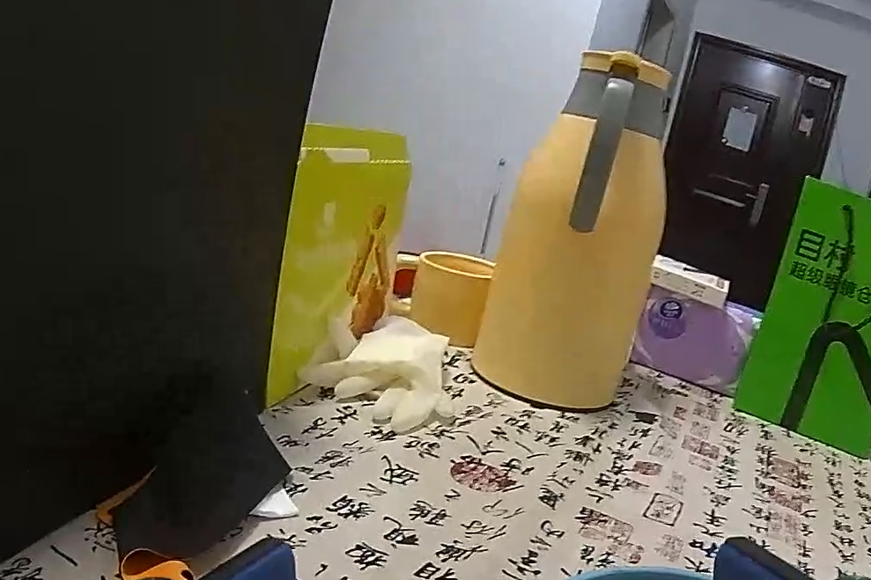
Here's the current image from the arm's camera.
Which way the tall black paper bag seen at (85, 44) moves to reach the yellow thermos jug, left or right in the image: right.
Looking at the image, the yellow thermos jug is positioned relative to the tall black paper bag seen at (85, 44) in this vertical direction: down.
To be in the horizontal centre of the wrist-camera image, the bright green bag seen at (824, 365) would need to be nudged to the left.
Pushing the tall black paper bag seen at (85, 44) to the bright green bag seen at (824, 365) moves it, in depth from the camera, farther
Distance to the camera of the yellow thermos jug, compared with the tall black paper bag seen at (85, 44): farther.
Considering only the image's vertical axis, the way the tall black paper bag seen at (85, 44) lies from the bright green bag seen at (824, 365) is up.
